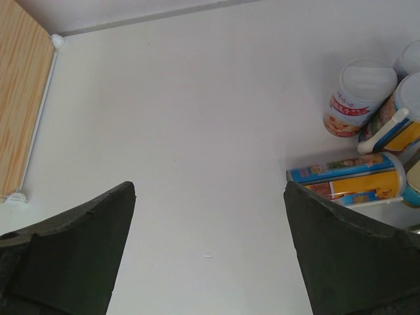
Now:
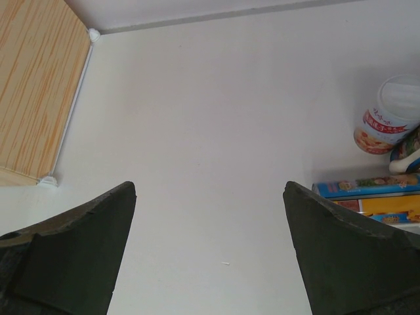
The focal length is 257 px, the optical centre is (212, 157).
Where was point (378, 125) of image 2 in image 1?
[343, 108]
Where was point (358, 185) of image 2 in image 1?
[329, 168]
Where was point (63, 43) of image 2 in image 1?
[22, 52]
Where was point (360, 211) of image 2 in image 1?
[332, 193]
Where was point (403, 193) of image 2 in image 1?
[370, 172]
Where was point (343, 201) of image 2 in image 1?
[315, 185]
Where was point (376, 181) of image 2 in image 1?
[345, 163]
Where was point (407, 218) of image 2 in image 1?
[376, 195]
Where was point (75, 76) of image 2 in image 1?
[39, 85]
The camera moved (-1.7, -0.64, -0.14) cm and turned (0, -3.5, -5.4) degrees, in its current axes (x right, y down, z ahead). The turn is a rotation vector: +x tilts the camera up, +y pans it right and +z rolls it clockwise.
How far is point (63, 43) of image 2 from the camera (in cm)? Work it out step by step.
Match in image 1: (22, 52)
Lens distortion: small
Corrected for the turn = (22, 52) rotated by (0, 3.5, 5.4) degrees = (55, 40)
Parallax in x = 55 − 63 = -8 px, too small to triangulate
Depth by eye ≈ 56.7 cm
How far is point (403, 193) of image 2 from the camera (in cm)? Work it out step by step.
Match in image 1: (370, 172)
Lens distortion: small
Corrected for the turn = (370, 172) rotated by (0, 3.5, 5.4) degrees = (390, 189)
Parallax in x = 390 − 403 = -13 px
Pixels from centre = 390 − 212 = 178 px
Depth = (focal length × move right − pixels from centre × move ahead) ÷ parallax = (257 × (-1.7) − 178 × (-0.14)) ÷ (-13) = (-436.9 − (-24.92)) ÷ (-13) = -411.98 ÷ (-13) = 31.7 cm
